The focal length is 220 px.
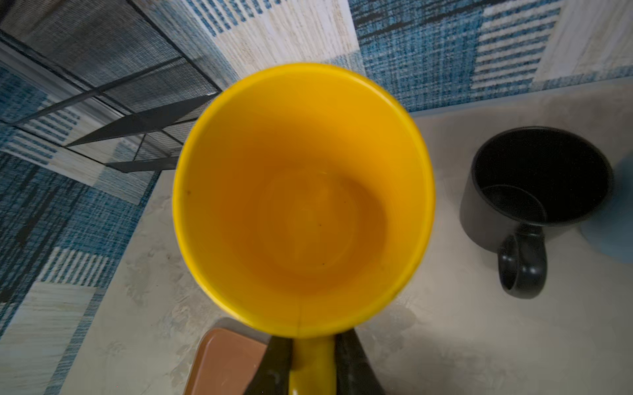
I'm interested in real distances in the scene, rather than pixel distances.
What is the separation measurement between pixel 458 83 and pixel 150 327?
64.5 cm

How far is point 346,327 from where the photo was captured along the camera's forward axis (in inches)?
2.52

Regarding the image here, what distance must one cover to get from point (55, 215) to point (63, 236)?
0.049 meters

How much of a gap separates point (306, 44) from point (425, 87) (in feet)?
0.621

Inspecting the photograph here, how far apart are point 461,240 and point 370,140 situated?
23.5 centimetres

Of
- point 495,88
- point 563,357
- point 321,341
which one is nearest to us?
point 321,341

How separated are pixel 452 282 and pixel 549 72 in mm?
285

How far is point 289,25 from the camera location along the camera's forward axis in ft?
0.998

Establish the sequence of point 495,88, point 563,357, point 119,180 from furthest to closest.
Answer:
point 119,180, point 495,88, point 563,357

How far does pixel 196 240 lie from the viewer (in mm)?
70

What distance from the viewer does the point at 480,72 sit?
30.5 centimetres

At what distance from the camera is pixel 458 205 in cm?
27.3

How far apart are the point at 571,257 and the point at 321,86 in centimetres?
29.5

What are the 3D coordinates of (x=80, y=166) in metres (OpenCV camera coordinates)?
(-0.559, -0.063, 0.534)

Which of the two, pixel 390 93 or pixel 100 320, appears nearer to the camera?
pixel 390 93

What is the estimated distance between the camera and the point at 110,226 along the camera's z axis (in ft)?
1.911

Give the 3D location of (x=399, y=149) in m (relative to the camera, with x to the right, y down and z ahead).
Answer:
(0.031, -0.015, 0.079)

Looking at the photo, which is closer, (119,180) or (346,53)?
(346,53)

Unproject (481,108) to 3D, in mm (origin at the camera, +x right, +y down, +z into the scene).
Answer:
(235, -112, 310)

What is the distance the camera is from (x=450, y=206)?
277 mm

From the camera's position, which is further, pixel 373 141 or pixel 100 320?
pixel 100 320

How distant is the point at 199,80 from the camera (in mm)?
409

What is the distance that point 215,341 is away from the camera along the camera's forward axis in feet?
1.102
